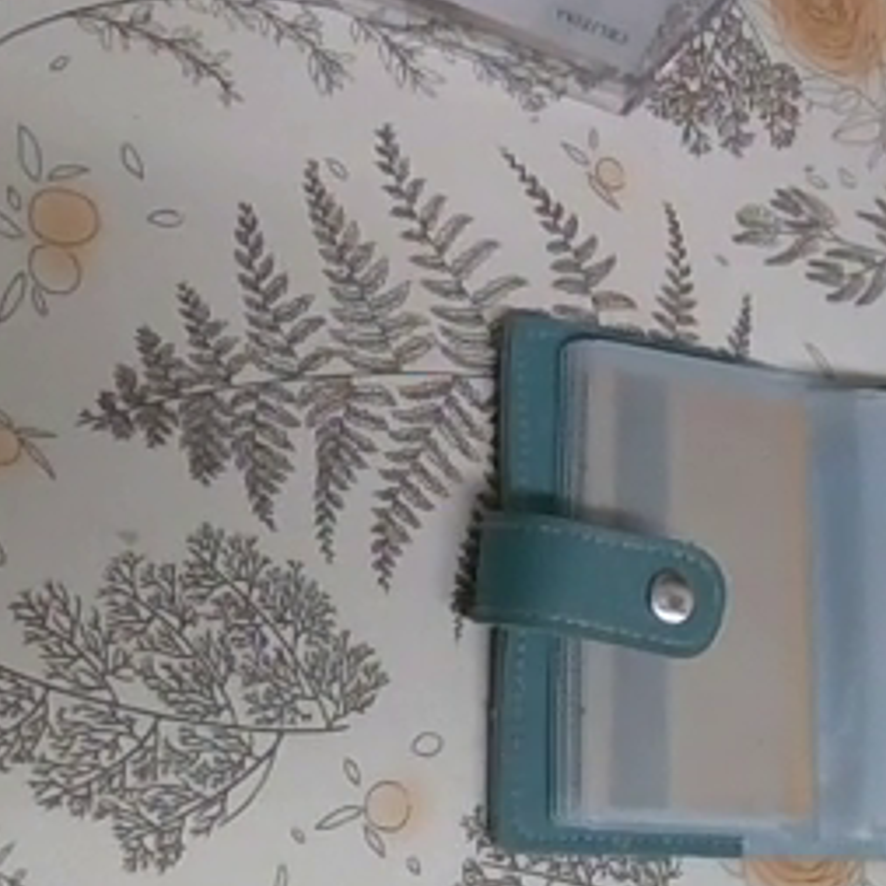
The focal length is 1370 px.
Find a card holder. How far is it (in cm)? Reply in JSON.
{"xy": [796, 607], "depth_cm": 28.1}
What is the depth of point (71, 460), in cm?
23.8
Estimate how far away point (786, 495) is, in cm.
28.5
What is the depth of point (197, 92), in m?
0.262
